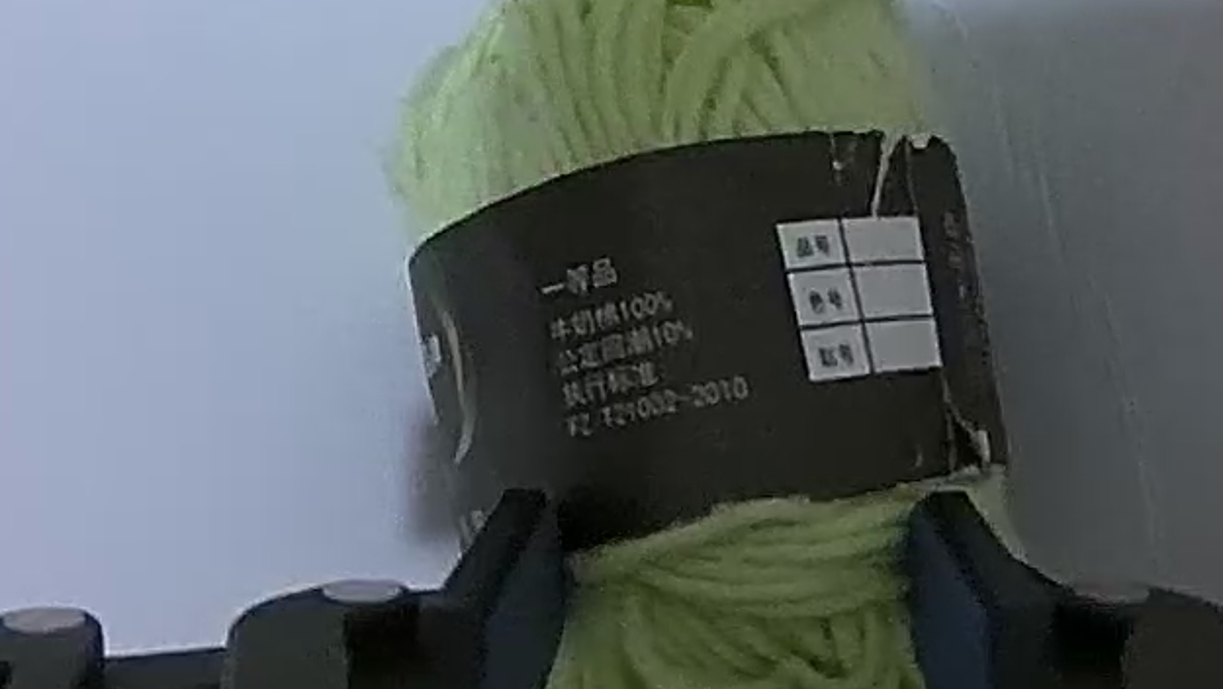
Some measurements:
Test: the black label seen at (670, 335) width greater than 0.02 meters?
yes
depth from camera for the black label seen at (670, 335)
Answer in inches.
5.5 inches, roughly.
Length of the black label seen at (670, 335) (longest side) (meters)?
I'd put the black label seen at (670, 335) at 0.059 meters.
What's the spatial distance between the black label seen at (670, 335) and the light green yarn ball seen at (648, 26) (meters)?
Roughly 0.033 meters in a straight line.
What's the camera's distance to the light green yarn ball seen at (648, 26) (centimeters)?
Its depth is about 15.2 centimeters.
